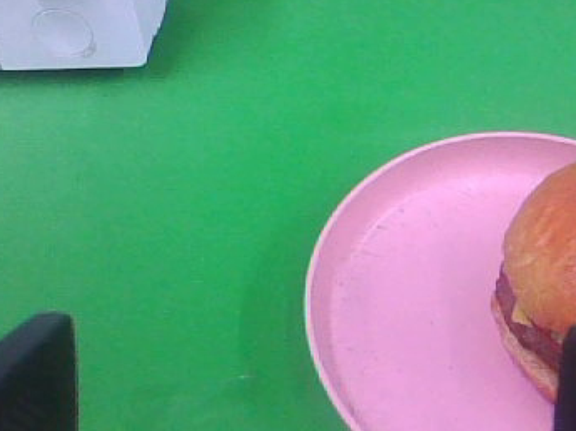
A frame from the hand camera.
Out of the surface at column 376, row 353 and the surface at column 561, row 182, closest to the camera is the surface at column 561, row 182.
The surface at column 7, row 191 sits 478 millimetres from the camera.
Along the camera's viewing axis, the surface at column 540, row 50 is 517 millimetres out.
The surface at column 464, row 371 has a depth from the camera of 378 millimetres.
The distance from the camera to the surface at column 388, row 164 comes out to 429 millimetres.
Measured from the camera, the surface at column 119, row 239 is 448 millimetres away.
